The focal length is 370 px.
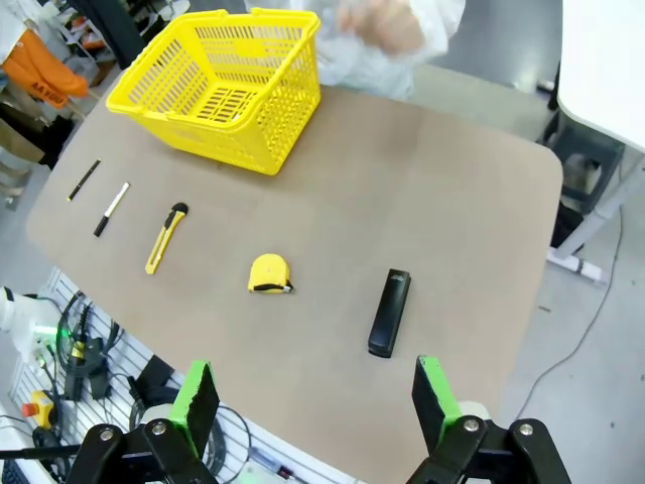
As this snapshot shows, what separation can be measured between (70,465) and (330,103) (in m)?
1.043

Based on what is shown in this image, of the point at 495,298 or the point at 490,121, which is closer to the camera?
the point at 495,298

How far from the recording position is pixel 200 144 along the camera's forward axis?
0.597 m

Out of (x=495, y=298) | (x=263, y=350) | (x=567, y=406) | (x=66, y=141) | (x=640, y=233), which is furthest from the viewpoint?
(x=66, y=141)

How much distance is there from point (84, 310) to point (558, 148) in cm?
162.4

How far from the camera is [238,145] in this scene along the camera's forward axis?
0.528 metres

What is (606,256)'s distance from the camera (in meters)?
1.264

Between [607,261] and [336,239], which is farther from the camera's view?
[607,261]

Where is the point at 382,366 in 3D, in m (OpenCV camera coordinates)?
(0.081, 0.159, 0.482)

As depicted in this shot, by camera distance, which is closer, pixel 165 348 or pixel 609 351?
pixel 165 348

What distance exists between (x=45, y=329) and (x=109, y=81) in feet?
8.533

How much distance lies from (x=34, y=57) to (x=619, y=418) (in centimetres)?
364.9

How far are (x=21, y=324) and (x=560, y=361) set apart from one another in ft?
5.884

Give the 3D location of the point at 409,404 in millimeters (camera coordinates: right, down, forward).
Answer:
(116, 207, 454)

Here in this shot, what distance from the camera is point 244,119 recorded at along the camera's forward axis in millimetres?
439

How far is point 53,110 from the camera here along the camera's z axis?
2372 millimetres

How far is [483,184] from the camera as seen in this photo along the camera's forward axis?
0.540 m

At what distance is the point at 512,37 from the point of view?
1.775 m

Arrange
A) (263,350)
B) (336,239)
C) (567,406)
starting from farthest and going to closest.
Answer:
1. (567,406)
2. (336,239)
3. (263,350)

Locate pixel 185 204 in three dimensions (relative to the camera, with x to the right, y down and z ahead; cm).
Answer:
(-25.9, -8.8, 65.8)

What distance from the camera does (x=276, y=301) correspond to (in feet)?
1.804

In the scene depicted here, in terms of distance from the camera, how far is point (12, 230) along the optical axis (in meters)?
2.181

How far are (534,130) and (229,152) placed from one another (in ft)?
5.249
